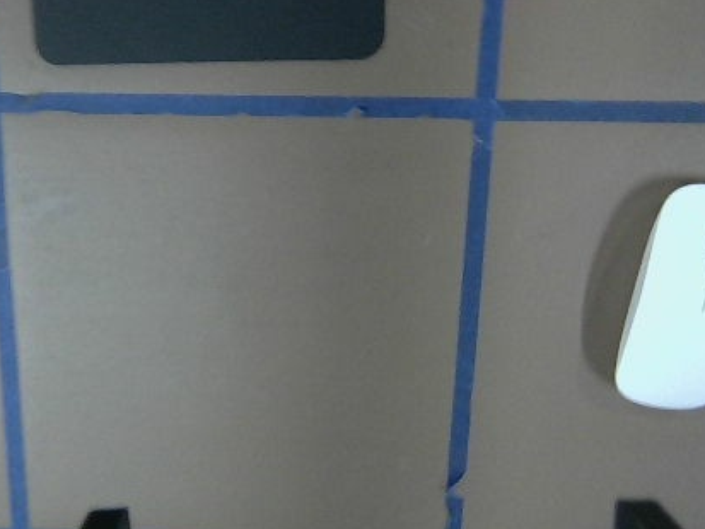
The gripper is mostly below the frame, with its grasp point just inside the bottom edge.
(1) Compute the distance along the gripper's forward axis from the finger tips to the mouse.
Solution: The remaining forward travel before the fingers are even with the mouse is 21.3 centimetres.
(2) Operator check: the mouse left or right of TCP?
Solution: The mouse is positioned to the gripper's right.
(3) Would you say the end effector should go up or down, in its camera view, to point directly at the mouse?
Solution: In this camera frame, the fingers aim at the mouse once they move up.
